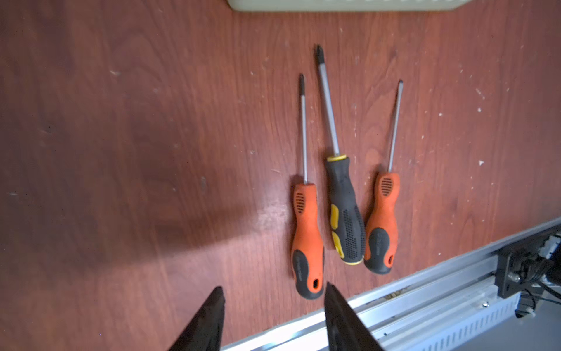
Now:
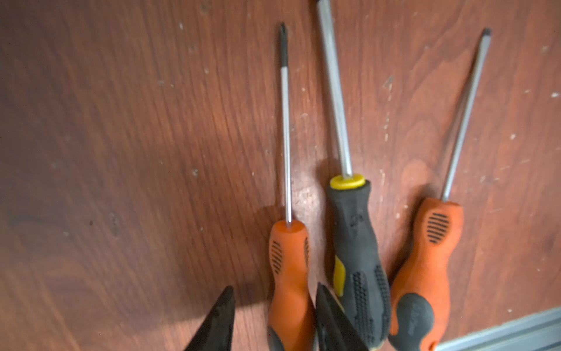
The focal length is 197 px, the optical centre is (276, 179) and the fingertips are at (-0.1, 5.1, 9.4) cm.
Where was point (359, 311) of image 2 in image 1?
[347, 233]
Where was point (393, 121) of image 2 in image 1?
[358, 126]
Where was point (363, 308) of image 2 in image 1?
[350, 231]
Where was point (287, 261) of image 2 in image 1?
[307, 203]
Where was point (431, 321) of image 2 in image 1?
[388, 242]
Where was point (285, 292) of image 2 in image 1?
[306, 224]
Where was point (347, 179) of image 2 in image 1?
[336, 155]
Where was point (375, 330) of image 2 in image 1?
[357, 246]
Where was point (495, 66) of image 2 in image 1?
[407, 98]
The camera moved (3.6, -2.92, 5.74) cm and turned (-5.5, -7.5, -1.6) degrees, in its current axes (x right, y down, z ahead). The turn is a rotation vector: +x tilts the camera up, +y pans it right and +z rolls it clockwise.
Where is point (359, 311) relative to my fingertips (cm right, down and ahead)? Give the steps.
Match in image 1: (347, 233)
Lens distortion: small
Corrected for the turn = (347, 233) rotated by (5.5, 7.5, 1.6) degrees = (374, 218)
Disparity in y = 218 - 311 = -93 px
Pixels from centre = 218 - 179 = 39 px
Depth = (focal length * move down - pixels from centre * move ahead) / disparity = (197 * (-2.92) - 39 * 5.74) / (-93) = (-575.24 - 223.86) / (-93) = -799.1 / (-93) = 8.6 cm
Right of the camera ≈ 3.6 cm
Down from the camera ≈ 5.4 cm
Offset = (right, down, depth) - fingertips = (3.6, 5.4, 8.6) - (-0.1, 5.1, 9.4) = (3.7, 0.3, -0.8) cm
Between the fingers? maybe
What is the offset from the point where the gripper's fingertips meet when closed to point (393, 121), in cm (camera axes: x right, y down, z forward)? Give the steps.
Match in image 1: (358, 126)
Lens distortion: small
Corrected for the turn = (358, 126) rotated by (5.5, 7.5, 1.6) degrees = (395, 104)
Disparity in y = 104 - 121 = -17 px
Pixels from centre = 104 - 179 = -75 px
Depth = (focal length * move down - pixels from centre * move ahead) / disparity = (197 * (-2.92) - (-75) * 5.74) / (-17) = (-575.24 - (-430.5)) / (-17) = -144.74 / (-17) = 8.5 cm
Right of the camera ≈ 5.1 cm
Down from the camera ≈ -2.3 cm
Offset = (right, down, depth) - fingertips = (5.1, -2.3, 8.5) - (-0.1, 5.1, 9.4) = (5.2, -7.4, -0.9) cm
Between the fingers? no
